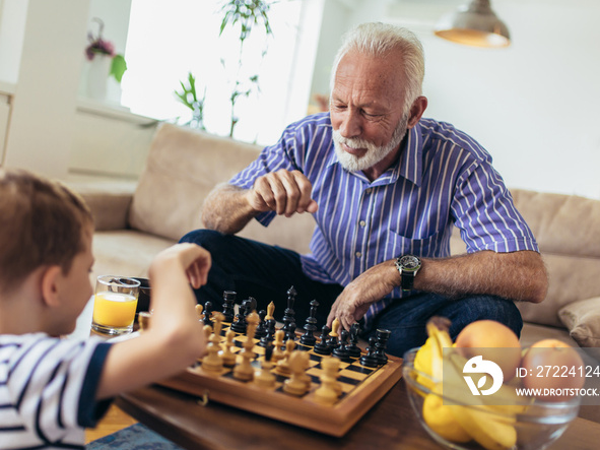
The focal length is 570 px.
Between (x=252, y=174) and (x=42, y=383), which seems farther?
(x=252, y=174)

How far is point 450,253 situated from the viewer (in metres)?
2.11

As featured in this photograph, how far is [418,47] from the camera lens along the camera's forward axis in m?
1.72

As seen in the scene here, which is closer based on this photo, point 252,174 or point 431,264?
point 431,264

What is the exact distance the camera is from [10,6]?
2.53m

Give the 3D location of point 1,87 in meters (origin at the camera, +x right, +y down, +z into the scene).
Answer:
(-1.29, -0.59, 2.44)

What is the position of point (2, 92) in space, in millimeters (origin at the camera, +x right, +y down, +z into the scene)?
(-1299, -577, 2467)

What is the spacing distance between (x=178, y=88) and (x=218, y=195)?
287 centimetres

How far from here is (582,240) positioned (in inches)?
86.7

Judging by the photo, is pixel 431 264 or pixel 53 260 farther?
pixel 431 264

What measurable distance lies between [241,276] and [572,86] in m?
5.68

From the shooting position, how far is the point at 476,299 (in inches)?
59.4

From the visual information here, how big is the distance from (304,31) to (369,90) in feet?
17.9

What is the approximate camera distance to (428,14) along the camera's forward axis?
7.12 metres

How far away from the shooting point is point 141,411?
32.5 inches

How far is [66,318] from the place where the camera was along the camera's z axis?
813 millimetres

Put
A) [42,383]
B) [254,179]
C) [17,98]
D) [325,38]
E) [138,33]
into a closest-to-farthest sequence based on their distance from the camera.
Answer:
1. [42,383]
2. [254,179]
3. [17,98]
4. [138,33]
5. [325,38]

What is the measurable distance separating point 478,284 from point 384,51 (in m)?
0.70

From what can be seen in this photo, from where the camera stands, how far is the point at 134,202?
9.09 feet

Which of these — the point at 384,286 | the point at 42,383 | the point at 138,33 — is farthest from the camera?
the point at 138,33

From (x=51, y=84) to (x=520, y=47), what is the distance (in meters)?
5.43

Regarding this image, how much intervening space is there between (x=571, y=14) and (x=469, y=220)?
5758 mm

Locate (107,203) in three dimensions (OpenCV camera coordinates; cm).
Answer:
(-90, -10, 263)
